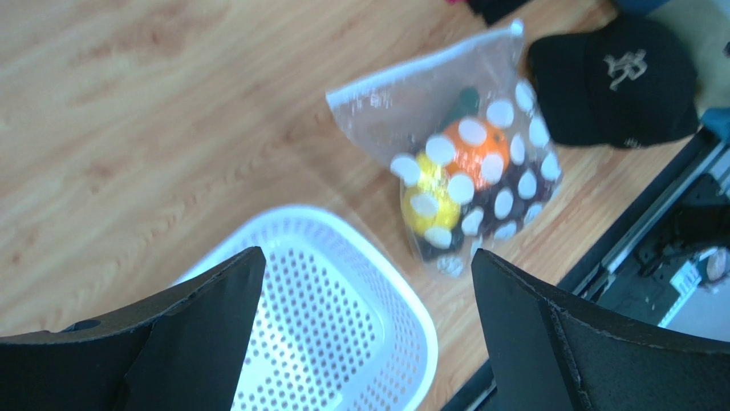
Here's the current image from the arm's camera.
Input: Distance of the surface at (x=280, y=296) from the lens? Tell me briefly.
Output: Maybe 42.0 centimeters.
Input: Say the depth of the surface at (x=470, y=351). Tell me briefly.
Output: About 47.3 centimeters from the camera.
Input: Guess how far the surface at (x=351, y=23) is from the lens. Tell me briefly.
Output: 47.0 centimeters from the camera.
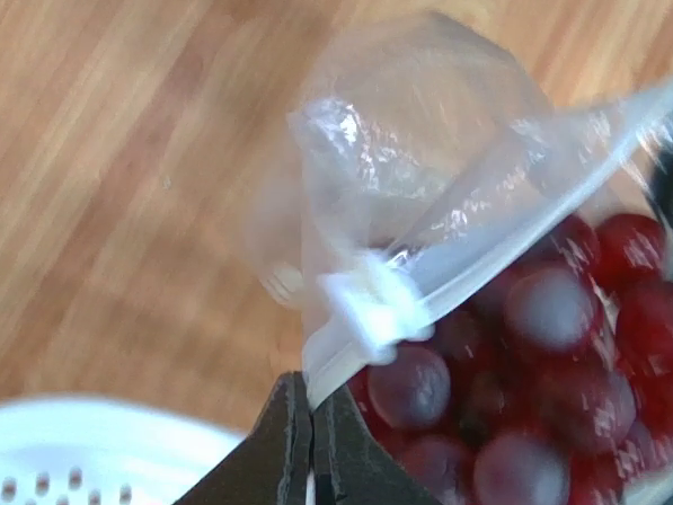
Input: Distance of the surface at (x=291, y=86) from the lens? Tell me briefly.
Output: Maybe 32.1 centimeters.
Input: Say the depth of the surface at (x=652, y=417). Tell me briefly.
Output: About 17.6 centimeters from the camera.
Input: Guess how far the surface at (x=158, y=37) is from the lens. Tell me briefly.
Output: 29.8 centimeters from the camera.
